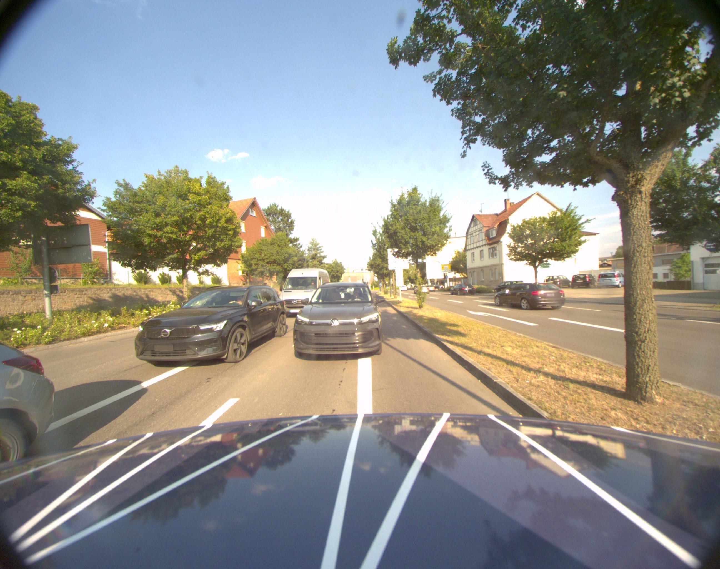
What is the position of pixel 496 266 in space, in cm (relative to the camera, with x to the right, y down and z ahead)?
(1842, -278, 3452)

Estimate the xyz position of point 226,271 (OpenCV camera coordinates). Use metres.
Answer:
(-16.99, -2.02, 31.81)

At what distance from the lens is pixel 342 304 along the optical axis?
6499mm

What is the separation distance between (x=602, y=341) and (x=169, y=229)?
17.7 m

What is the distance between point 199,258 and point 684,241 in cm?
2494

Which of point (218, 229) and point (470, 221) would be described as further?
point (470, 221)

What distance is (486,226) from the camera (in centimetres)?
3635

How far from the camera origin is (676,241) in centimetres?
1188

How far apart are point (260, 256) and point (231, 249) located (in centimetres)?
838

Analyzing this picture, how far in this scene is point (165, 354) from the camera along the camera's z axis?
4423 millimetres

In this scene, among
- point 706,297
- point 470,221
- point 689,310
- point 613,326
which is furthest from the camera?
point 470,221

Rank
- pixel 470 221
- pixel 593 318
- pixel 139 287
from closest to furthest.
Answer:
1. pixel 593 318
2. pixel 139 287
3. pixel 470 221

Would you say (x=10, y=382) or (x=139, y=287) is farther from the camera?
(x=139, y=287)

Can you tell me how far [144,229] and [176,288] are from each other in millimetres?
12007

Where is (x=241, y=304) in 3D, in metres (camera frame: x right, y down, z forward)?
(-3.12, 0.44, 6.58)

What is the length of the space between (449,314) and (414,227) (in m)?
4.35

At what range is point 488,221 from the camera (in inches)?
1480

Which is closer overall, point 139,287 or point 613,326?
point 613,326

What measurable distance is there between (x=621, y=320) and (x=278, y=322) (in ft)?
41.2

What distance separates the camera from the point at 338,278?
50678mm

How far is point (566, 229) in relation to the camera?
63.5 ft

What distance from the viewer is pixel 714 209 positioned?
1134 centimetres

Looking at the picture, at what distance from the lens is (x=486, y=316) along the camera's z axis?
11692 mm
